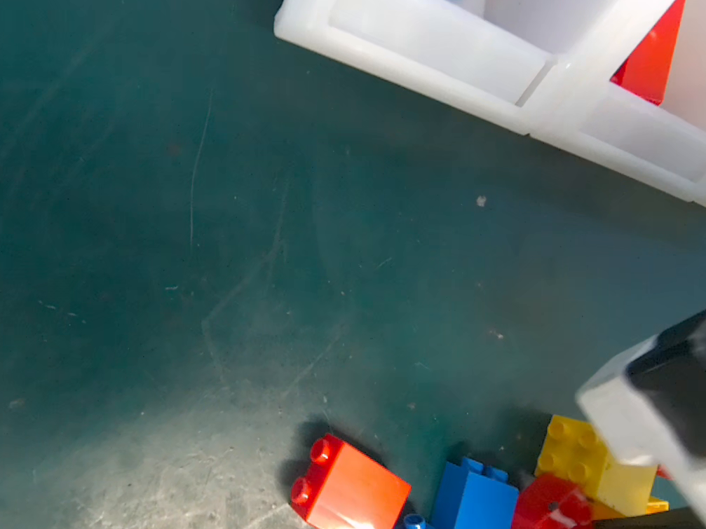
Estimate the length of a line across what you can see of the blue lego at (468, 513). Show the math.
Actual span ≈ 3.5 cm
Edge pixels: (434, 505), (511, 524)
Span in pixels = sqrt((511 - 434)^2 + (524 - 505)^2) = 79 px
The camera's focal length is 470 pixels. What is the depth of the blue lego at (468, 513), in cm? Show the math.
Depth = focal length * actual span / span in pixels = 470 * 3.5 / 79 = 20.8 cm
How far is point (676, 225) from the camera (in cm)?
28.3
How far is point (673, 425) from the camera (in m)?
0.131
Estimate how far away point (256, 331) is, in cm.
18.4
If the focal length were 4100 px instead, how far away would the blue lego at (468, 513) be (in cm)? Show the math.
Depth = focal length * actual span / span in pixels = 4100 * 3.5 / 79 = 181.6 cm
